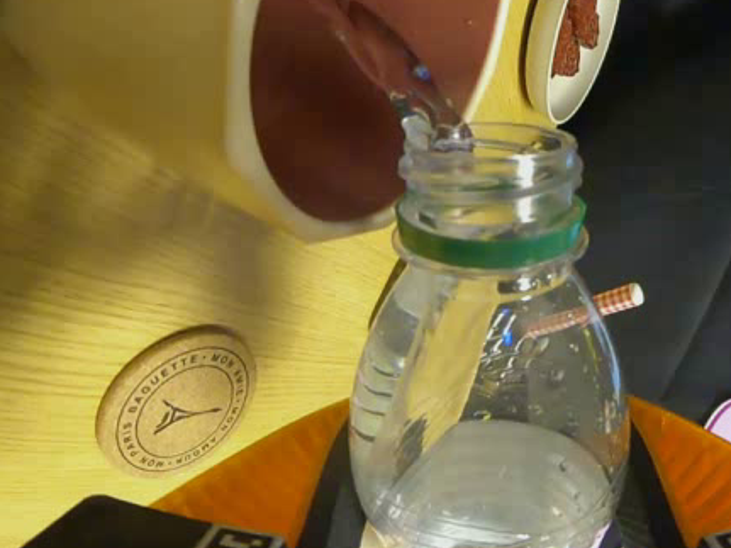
The depth of the round cork coaster near (x=177, y=401) is 9.1 in.
A string stretched from the round cork coaster near (x=177, y=401) to point (x=428, y=382) would measure 6.6 in.
Of point (x=718, y=275) and point (x=175, y=418), nearest the camera position is point (x=175, y=418).
The Euclidean distance from point (x=61, y=209) to point (x=204, y=402) measures 5.1 in.
The picture puts point (x=428, y=382) at a depth of 4.0 in.
